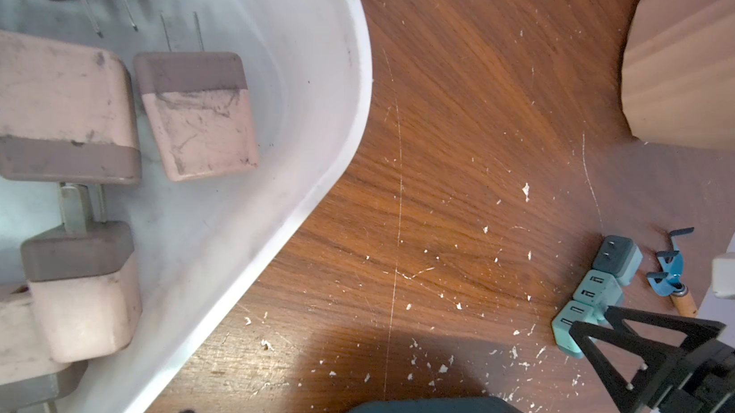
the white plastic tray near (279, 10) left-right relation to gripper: Left.
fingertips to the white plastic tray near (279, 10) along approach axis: 10.5 cm.
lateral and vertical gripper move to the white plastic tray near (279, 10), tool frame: 2.9 cm to the left, 11.3 cm up.
